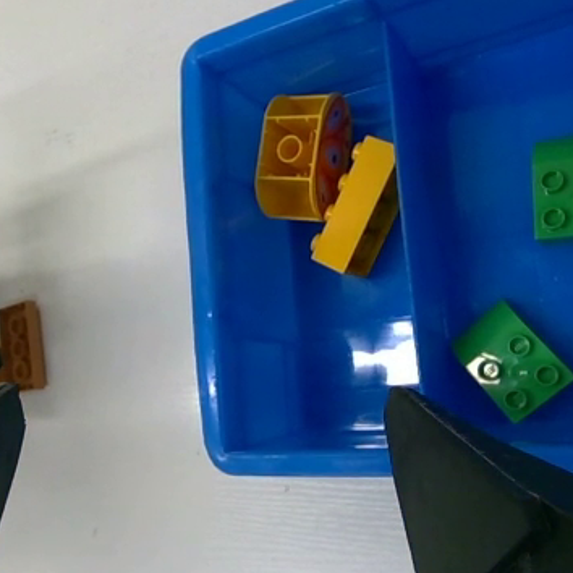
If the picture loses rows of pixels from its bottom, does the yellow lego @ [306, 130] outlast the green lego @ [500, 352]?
yes
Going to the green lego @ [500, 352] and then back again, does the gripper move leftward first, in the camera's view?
no
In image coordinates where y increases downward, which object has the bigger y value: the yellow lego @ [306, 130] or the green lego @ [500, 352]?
the green lego
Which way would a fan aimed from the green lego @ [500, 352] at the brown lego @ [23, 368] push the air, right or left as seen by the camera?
left
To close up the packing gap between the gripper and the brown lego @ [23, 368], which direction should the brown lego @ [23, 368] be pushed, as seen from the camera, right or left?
right
